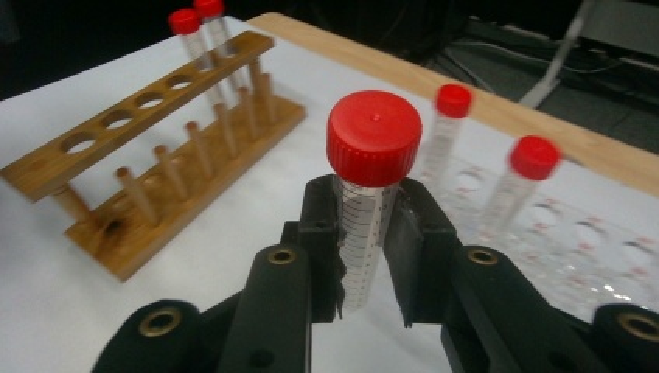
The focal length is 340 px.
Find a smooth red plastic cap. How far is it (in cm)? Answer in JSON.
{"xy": [373, 120], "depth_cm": 6.1}
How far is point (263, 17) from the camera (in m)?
0.62
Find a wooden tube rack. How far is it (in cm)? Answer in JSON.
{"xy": [122, 232], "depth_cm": 26.4}
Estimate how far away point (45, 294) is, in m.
0.25
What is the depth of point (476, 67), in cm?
165.1
